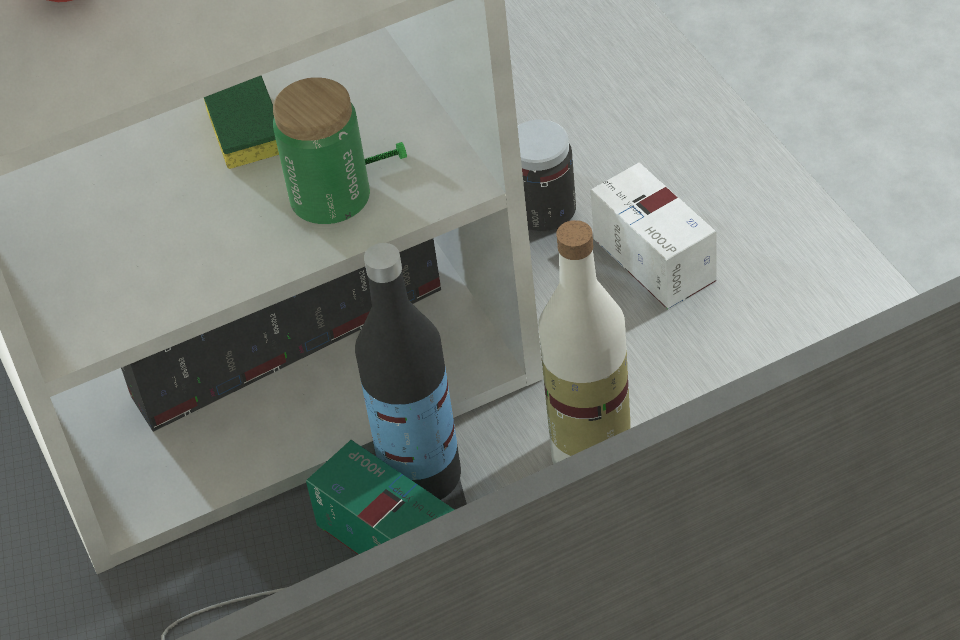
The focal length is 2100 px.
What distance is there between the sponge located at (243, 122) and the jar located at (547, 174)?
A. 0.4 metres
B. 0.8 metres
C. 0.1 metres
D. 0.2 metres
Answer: A.
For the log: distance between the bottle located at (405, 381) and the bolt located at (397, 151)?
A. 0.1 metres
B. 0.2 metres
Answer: B.
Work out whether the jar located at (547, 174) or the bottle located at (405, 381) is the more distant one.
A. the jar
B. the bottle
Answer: A.
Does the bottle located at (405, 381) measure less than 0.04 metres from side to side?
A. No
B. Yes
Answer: A.
